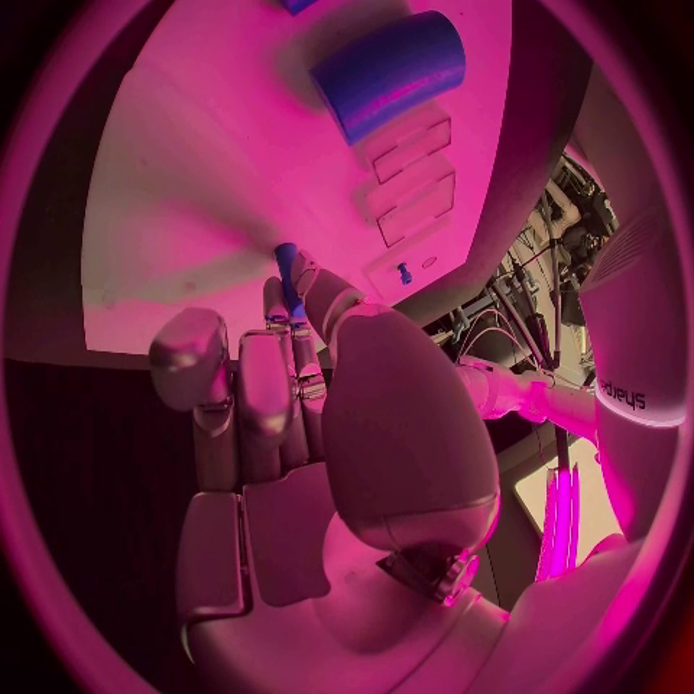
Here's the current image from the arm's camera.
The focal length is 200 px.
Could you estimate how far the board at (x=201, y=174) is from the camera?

6.5 cm

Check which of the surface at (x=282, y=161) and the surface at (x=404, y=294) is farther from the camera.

The surface at (x=404, y=294)

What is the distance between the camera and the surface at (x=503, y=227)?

23.9 cm

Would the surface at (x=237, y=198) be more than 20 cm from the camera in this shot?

No

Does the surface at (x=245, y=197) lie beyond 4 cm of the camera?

Yes

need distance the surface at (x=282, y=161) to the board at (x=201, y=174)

4.3 cm

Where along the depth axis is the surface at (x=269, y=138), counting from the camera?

7.0 cm

